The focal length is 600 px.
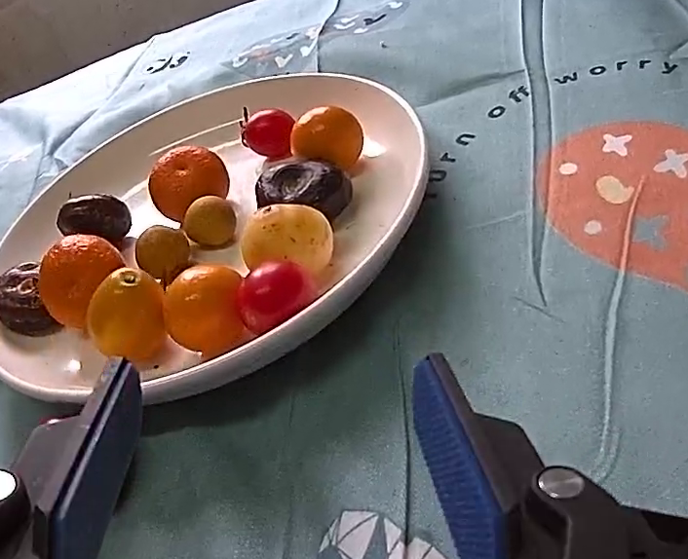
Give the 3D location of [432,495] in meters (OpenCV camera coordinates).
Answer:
(0.028, 0.068, 0.179)

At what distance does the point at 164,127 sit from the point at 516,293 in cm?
27.7

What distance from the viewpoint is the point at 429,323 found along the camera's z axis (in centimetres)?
22.7

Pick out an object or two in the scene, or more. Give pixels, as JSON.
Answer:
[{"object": "white oval plate", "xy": [397, 215]}]

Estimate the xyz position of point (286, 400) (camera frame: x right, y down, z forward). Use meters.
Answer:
(-0.021, 0.046, 0.226)

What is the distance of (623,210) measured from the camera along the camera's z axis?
22.8cm

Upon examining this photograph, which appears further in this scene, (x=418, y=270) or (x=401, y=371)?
(x=418, y=270)

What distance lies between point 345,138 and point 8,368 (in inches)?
8.00

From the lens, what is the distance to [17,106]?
0.662 m

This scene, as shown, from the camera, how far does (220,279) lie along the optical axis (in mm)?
237

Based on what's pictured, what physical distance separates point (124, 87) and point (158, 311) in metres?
0.406

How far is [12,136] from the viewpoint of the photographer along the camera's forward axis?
0.577 m

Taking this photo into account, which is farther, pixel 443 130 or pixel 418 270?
pixel 443 130

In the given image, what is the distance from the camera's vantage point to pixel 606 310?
0.657ft

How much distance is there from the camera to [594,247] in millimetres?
222

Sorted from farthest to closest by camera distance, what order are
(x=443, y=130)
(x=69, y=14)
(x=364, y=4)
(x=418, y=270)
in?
(x=69, y=14) → (x=364, y=4) → (x=443, y=130) → (x=418, y=270)

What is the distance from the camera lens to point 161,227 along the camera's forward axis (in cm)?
29.0

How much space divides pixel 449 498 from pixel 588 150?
0.213 m
